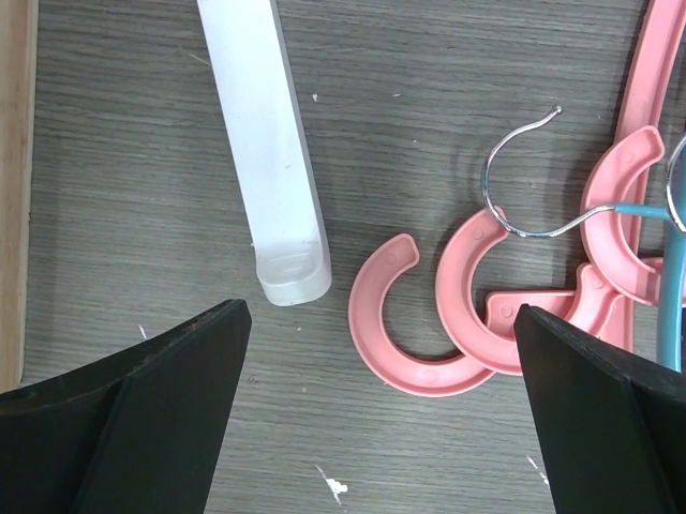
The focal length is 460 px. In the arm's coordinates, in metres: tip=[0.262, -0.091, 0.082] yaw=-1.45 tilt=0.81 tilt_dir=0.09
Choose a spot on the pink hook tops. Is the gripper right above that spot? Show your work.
Pink hook tops: at (386, 352)
Spot straight below the gripper: (377, 290)
Gap right in the image ≈ 0.003 m
Gap up in the image ≈ -0.030 m
Image right, in the arm's axes = (cos(yaw), sin(yaw)) = (cos(-1.45), sin(-1.45)) = (0.121, -0.993)
Image up, in the arm's axes = (-sin(yaw), cos(yaw)) = (0.993, 0.121)
Move = gap right × image right + gap up × image up = 0.003 × (0.121, -0.993) + (-0.030) × (0.993, 0.121) = (-0.029, -0.007) m
New position = tip + move = (0.262, -0.091) + (-0.029, -0.007) = (0.233, -0.098) m
Length of the move = √((-0.029)² + (-0.007)²) = 0.030 m
Lined up (within 0.02 m)? 0.030 ≥ 0.02, so no
